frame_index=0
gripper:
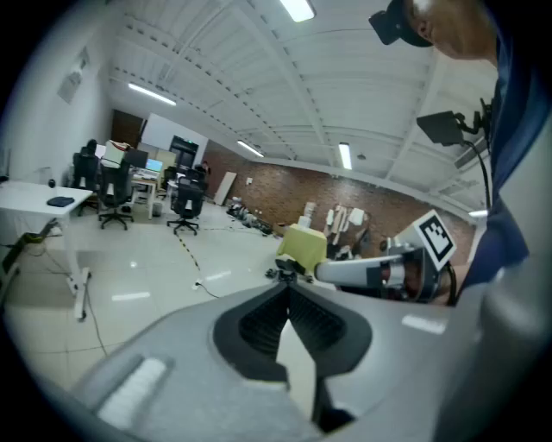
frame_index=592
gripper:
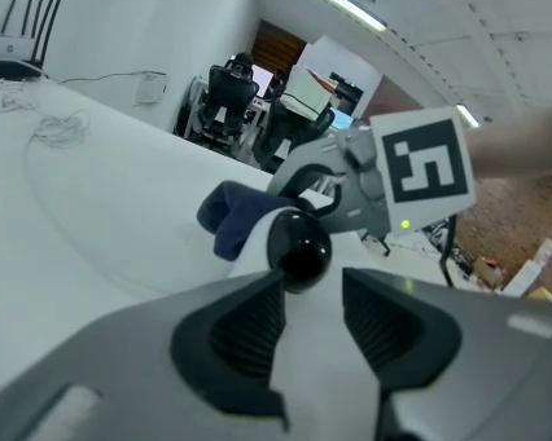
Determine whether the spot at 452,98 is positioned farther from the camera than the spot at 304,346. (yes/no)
yes
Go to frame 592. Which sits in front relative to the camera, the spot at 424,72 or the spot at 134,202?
the spot at 134,202
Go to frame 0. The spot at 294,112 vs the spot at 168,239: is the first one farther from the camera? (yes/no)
yes
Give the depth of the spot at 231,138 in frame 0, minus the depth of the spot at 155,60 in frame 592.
10.6 feet
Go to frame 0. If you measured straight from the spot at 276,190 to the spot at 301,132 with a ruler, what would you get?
approximately 7.4 feet
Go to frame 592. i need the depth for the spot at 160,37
approximately 2.3 feet
